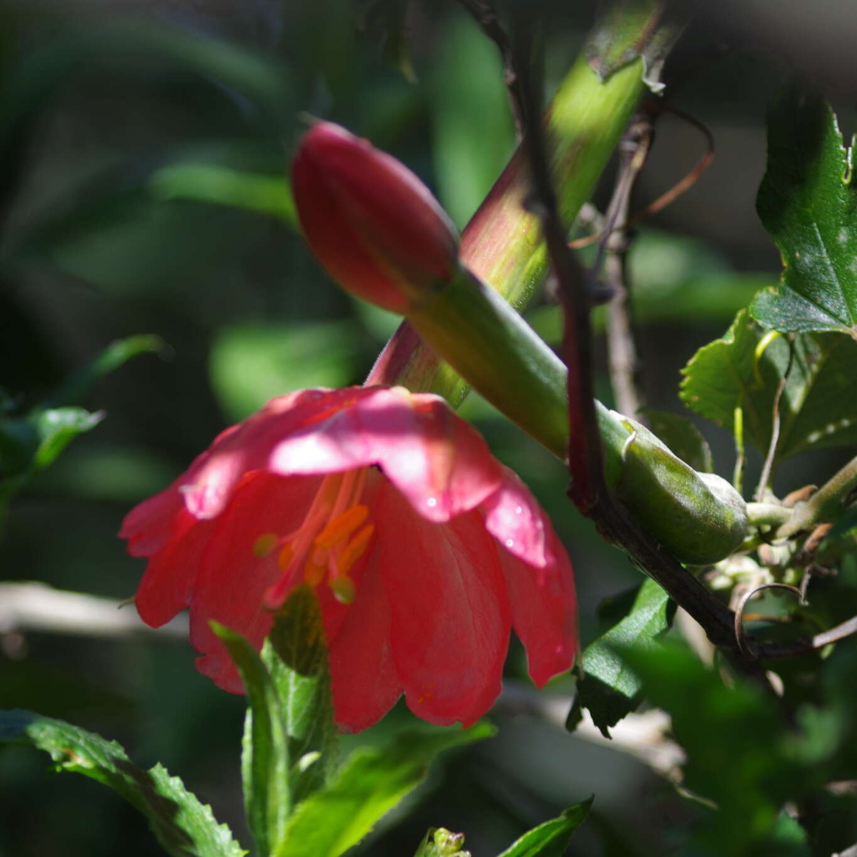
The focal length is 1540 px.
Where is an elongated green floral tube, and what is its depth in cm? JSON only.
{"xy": [544, 417], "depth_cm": 21.6}
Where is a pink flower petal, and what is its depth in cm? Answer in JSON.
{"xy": [442, 612], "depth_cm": 24.6}
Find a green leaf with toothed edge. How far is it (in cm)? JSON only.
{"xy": [841, 216], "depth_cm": 24.7}
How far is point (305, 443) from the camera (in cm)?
21.7
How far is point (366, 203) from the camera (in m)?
0.206
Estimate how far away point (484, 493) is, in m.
0.216
